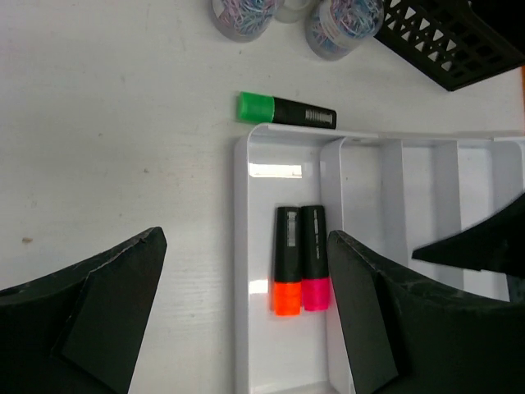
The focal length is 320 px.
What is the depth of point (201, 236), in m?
0.297
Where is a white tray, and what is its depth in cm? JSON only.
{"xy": [399, 193], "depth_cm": 34.7}
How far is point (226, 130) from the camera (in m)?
0.306
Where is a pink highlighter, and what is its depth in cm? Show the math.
Position in the image: (316, 278)
Opposite edges: (314, 206), (316, 310)
Apparent span = sqrt((316 - 314)^2 + (310 - 206)^2) = 104 px
Actual span: about 10.2 cm
Depth = focal length * actual span / apparent span = 320 * 10.2 / 104 = 31.4 cm
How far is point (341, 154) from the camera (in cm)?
34.7
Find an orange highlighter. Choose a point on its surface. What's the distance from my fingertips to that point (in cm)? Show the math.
Where the fingertips would meet: at (244, 236), depth: about 14.9 cm
Orange highlighter: at (287, 272), depth: about 30.6 cm
Forward = object depth - fingertip depth = 30.6 - 14.9 = 15.7 cm
Right of the fingertips: about 3.5 cm
Down from the fingertips: about 5.2 cm
Total distance = sqrt(forward^2 + right^2 + down^2) = sqrt(15.7^2 + 3.5^2 + 5.2^2) = 16.9 cm
